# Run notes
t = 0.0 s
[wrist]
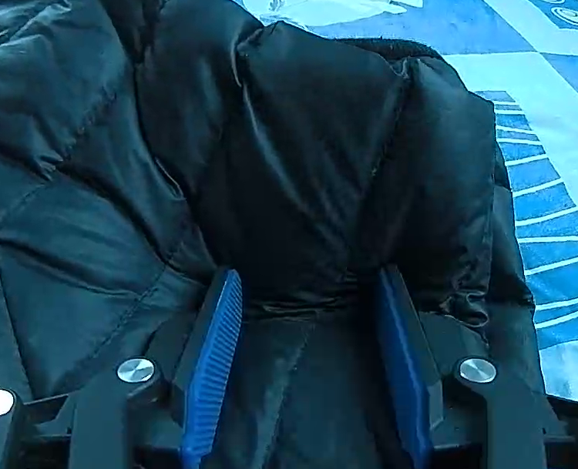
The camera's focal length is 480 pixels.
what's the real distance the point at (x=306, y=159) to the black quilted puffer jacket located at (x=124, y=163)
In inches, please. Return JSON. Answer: {"result_in": 2}
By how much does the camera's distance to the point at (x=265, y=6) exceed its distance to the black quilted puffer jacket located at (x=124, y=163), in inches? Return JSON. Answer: {"result_in": 8}
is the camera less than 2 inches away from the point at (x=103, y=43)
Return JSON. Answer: {"result": false}
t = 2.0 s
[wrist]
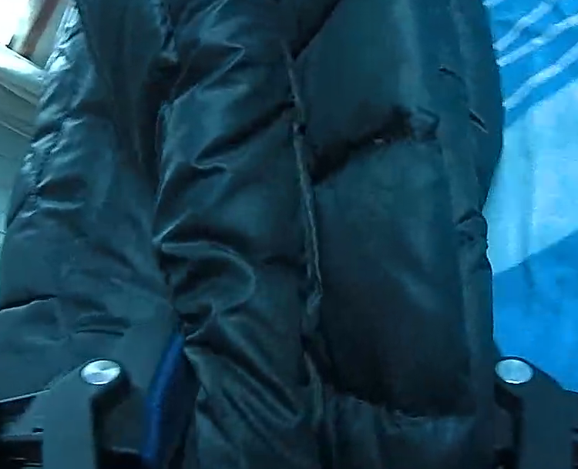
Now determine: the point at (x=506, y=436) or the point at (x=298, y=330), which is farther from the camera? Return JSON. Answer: {"result": "point at (x=298, y=330)"}
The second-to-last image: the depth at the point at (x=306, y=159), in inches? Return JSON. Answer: {"result_in": 4}
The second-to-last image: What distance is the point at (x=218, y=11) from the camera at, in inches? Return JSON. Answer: {"result_in": 5}
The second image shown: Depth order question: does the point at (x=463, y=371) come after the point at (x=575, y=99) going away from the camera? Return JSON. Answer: {"result": false}
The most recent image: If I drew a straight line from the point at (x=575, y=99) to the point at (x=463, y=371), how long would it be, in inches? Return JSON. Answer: {"result_in": 3}
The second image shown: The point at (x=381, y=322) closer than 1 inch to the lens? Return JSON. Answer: {"result": false}
